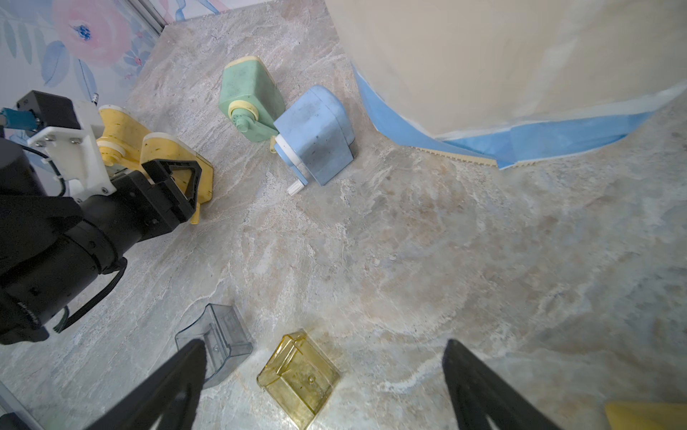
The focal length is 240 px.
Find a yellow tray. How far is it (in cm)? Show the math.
Position in the image: (299, 375)
Edges: (274, 350), (324, 404)
Size in the image = √((324 - 274)² + (404 - 350)²) = 74 px
Physical size ≈ 6.7 cm
Depth = focal length × physical size / size in the image = 240 × 6.7 / 74 = 21.7 cm
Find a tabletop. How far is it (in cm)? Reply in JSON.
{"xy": [446, 242], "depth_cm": 23.7}
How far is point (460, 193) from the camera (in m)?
0.247
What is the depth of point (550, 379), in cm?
18.3
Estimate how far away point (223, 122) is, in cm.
40.0
